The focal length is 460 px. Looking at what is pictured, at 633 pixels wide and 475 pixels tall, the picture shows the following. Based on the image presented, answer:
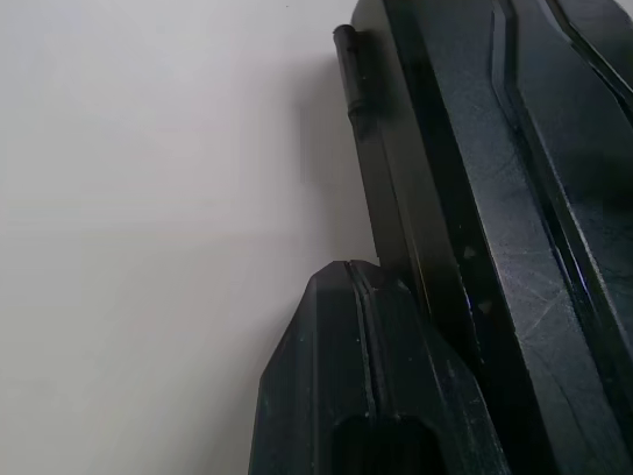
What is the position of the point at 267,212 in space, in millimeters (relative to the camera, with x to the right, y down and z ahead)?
(-11, -6, 107)

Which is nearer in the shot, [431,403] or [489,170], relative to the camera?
[431,403]

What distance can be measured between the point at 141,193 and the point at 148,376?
1.59 inches

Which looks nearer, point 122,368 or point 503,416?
point 503,416

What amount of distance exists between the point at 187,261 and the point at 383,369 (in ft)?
0.172

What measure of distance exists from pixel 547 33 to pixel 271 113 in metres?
0.069

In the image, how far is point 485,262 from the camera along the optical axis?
7.3cm

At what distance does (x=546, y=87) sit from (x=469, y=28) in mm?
21

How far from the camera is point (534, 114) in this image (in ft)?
0.302

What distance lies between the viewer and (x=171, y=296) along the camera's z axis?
0.305 ft

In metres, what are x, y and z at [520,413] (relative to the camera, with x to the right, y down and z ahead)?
(0.028, 0.024, 0.064)

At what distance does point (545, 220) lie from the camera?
0.078 metres

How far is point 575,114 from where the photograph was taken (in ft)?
0.312

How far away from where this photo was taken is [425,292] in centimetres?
8.1

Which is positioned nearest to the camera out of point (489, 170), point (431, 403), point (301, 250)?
point (431, 403)

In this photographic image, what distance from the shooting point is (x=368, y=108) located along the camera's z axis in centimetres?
10.8

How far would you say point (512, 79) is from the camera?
0.319ft

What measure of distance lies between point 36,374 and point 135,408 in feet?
0.063

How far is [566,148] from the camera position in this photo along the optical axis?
88 mm

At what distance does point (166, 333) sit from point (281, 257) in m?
0.029

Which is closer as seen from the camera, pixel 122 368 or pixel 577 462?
pixel 577 462

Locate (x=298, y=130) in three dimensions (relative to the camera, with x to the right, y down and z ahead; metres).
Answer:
(-0.005, -0.028, 0.120)

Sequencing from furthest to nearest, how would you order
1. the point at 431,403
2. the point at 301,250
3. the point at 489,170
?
1. the point at 301,250
2. the point at 489,170
3. the point at 431,403
